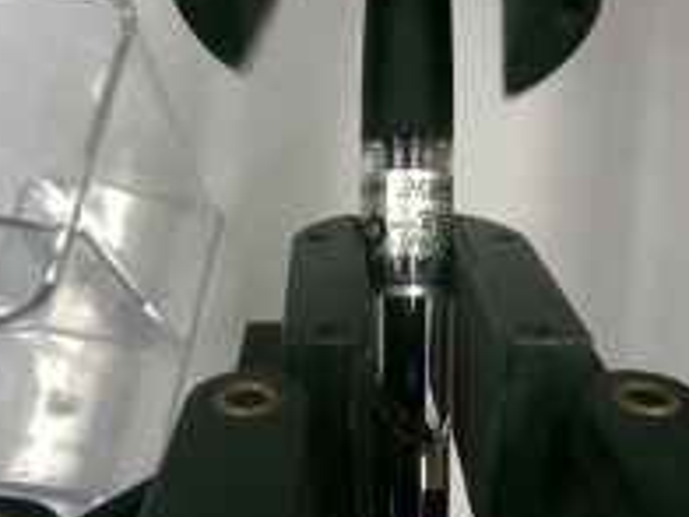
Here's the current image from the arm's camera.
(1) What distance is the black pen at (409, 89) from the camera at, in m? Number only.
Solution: 0.089
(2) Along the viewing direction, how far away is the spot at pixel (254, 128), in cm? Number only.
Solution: 22.5
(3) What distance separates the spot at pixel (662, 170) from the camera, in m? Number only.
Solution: 0.217
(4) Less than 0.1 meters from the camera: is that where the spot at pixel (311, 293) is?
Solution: Yes
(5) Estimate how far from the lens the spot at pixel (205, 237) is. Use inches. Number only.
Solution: 8.4
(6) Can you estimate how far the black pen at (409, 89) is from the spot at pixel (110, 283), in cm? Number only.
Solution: 7.6
